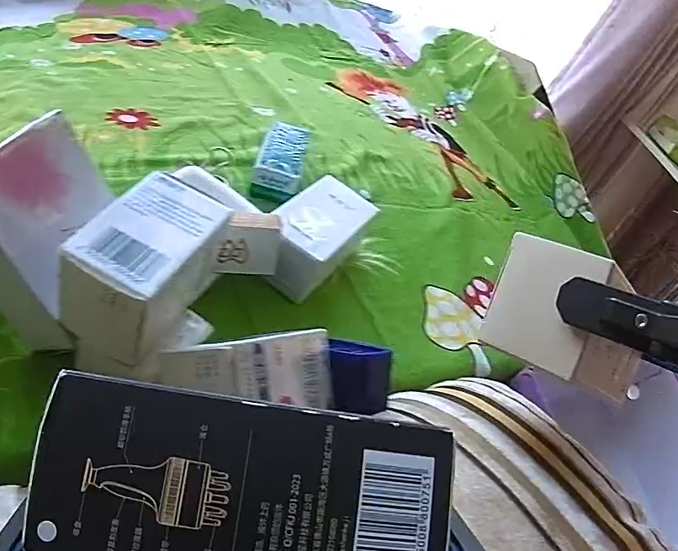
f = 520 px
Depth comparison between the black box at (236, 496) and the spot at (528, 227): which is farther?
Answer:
The spot at (528, 227) lies farther out.
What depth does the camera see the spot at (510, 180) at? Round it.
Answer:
59 centimetres, roughly.
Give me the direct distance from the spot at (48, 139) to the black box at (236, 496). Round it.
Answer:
My estimate is 18 centimetres.
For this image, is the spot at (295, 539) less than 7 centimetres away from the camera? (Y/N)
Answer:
N
